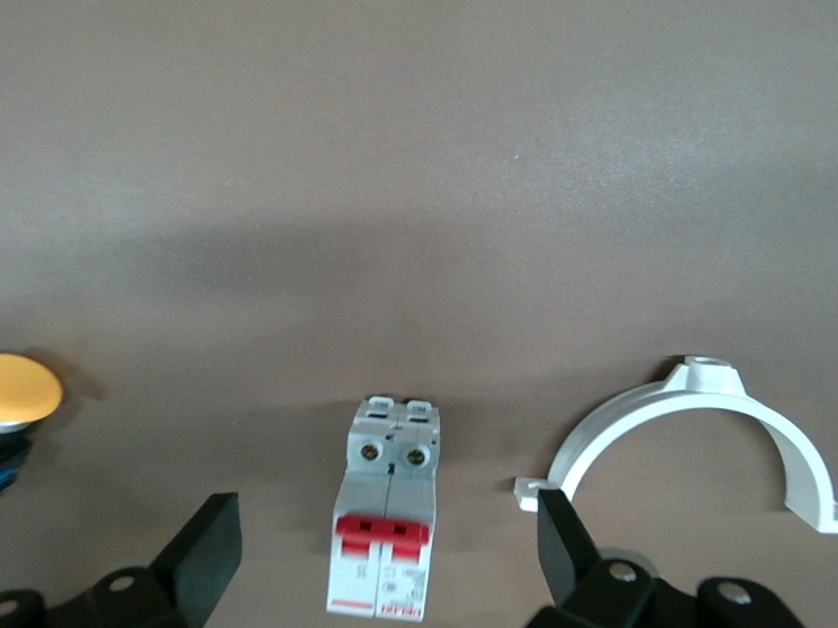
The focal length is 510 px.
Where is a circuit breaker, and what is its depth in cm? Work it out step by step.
Location: (385, 506)
Opposite edges: (336, 502), (435, 513)
Size in pixels = √((435 - 336)² + (513 - 502)²) = 100 px
Real size ≈ 3.6 cm
Depth = focal length × real size / size in pixels = 510 × 3.6 / 100 = 18.4 cm
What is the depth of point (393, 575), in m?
0.18
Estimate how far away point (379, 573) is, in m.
0.18
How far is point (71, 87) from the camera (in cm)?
21.1
